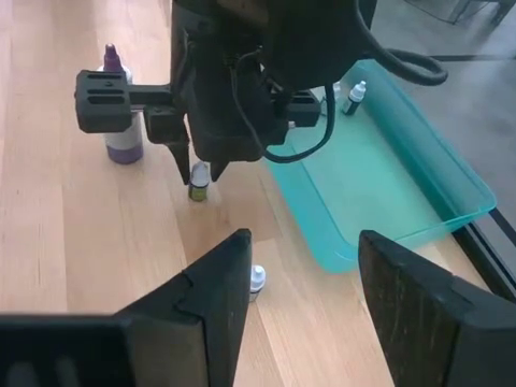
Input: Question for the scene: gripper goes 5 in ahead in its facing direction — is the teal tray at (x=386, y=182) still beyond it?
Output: yes
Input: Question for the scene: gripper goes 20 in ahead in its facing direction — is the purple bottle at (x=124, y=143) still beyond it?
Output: no
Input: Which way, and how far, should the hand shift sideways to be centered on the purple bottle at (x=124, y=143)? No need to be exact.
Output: left: 15 cm
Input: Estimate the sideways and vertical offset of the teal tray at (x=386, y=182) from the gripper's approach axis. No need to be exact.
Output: right: 13 cm, down: 8 cm
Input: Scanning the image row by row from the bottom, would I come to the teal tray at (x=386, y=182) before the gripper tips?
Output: no
